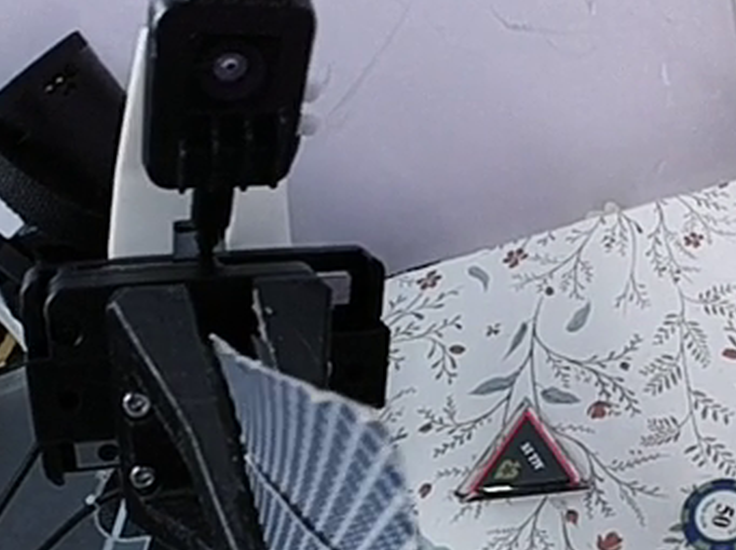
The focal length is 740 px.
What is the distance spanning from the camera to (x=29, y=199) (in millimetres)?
233

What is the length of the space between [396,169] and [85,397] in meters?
0.409

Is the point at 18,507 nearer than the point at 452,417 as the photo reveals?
No

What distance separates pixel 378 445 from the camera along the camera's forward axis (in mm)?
63

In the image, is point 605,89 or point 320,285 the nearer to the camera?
point 320,285

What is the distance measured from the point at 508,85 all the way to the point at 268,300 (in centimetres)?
38.8

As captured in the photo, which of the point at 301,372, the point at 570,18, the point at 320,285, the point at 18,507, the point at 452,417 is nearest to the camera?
the point at 301,372

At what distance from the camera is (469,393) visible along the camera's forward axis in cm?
42.0

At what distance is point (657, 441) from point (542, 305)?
134 mm

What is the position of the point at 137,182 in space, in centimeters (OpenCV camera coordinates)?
(-6.1, -2.5, 18.8)

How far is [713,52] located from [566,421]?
0.297m

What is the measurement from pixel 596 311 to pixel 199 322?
31.8 cm

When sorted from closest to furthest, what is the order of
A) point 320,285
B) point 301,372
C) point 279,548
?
point 279,548 → point 301,372 → point 320,285

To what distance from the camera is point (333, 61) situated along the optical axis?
515 millimetres

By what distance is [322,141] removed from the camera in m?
0.555

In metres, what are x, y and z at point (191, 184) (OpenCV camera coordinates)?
(-0.041, -0.021, 0.166)

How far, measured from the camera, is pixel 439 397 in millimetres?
429

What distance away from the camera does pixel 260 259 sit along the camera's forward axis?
19.9 cm

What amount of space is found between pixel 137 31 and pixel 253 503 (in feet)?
1.517

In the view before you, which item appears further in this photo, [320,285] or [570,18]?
[570,18]

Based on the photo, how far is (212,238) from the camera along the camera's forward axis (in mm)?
192

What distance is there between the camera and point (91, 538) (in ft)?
1.489

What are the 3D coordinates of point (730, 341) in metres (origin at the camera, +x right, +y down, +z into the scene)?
(0.198, 0.033, 0.366)
